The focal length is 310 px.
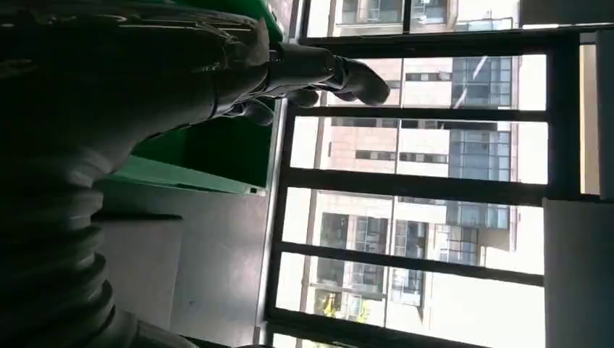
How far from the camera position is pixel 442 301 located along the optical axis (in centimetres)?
190.7

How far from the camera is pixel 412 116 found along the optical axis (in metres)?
2.193

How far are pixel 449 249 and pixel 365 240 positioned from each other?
53.5cm

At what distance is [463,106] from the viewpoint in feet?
6.885

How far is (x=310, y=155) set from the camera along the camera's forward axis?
2368mm

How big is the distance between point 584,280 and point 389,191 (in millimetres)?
1131

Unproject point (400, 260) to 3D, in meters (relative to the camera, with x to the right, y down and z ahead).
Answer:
(0.571, 0.557, 2.019)

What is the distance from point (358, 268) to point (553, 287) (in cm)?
107.4

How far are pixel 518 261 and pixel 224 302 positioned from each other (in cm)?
189.7

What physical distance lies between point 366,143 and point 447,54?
0.833 metres

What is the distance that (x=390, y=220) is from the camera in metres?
2.120

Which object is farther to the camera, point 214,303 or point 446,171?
point 446,171

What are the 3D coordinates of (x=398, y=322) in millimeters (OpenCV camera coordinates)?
(545, 935, 1951)

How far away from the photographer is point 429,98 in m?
2.175

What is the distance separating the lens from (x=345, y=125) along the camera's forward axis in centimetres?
234.5

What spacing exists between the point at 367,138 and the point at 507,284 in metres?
1.273

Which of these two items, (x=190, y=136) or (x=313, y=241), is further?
(x=313, y=241)

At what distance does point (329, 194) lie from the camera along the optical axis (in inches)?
89.63

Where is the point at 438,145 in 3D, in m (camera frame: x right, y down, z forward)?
(0.869, -0.205, 2.136)

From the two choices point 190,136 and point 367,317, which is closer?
point 190,136

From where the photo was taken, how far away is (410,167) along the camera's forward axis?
216.1 cm
